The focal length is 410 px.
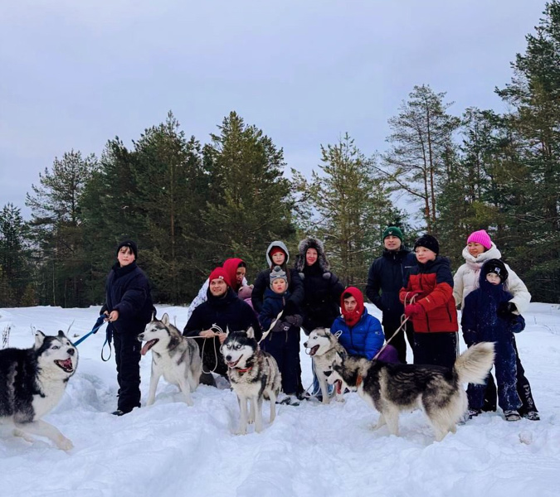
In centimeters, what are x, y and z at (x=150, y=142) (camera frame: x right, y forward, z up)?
(-727, 2283, 599)

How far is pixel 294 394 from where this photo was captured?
224 inches

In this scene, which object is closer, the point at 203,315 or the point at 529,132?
the point at 203,315

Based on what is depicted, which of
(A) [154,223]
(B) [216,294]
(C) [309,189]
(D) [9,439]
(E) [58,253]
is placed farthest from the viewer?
(E) [58,253]

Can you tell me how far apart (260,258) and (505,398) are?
45.3ft

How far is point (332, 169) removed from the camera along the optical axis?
621 inches

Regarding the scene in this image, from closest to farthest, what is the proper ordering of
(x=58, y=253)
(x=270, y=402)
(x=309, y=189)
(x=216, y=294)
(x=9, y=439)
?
(x=9, y=439) → (x=270, y=402) → (x=216, y=294) → (x=309, y=189) → (x=58, y=253)

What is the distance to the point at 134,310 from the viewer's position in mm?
4832

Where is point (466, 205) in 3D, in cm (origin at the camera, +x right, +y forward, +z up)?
(895, 1947, 209)

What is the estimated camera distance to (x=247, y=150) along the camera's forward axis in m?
18.8

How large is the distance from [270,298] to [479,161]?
19.9 m

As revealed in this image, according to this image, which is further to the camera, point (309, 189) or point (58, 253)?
point (58, 253)

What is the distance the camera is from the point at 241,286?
6930 mm

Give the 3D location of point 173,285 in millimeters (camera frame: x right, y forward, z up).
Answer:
(-5556, 21250, -1931)

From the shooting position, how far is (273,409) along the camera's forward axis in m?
4.47

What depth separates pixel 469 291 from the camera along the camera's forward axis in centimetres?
475

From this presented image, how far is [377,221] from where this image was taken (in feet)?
52.3

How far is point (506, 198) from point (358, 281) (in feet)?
33.4

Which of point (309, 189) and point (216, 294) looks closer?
point (216, 294)

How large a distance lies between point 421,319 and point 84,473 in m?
3.57

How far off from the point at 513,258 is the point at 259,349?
15802mm

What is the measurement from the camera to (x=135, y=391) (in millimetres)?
4855

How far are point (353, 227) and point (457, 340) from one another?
1134 centimetres
